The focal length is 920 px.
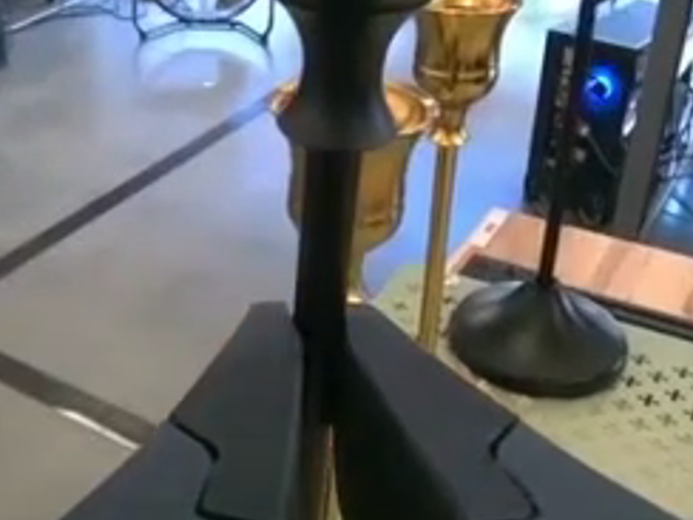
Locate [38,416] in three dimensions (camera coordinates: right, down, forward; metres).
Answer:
(-0.566, 0.285, 1.650)

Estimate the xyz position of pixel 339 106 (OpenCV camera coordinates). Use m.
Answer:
(-0.001, -0.015, 0.090)

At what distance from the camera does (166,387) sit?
1.740 metres

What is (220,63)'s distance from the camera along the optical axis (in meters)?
3.416

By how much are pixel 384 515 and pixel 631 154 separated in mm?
1848

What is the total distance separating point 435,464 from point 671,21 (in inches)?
69.22

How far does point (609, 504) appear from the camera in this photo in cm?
6.6

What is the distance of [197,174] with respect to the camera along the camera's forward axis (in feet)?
8.365

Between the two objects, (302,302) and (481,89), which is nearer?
(302,302)

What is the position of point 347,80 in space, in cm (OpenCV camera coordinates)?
(0.0, -1.7, 8.9)

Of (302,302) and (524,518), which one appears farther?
(302,302)

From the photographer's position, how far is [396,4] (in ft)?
0.277

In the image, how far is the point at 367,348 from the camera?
9.4cm

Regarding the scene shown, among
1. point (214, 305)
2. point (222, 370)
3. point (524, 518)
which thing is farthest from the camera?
point (214, 305)

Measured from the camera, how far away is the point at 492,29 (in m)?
0.258

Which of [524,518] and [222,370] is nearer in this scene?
[524,518]

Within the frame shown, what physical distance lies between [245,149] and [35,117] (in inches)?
29.53

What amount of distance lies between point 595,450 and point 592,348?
0.142 feet

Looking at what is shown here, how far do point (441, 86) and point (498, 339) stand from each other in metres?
0.134

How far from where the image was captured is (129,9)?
4013 millimetres

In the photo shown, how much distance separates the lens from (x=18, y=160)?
2625mm

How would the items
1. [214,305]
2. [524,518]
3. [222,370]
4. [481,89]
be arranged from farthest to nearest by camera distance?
1. [214,305]
2. [481,89]
3. [222,370]
4. [524,518]

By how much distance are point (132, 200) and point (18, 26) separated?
5.780ft
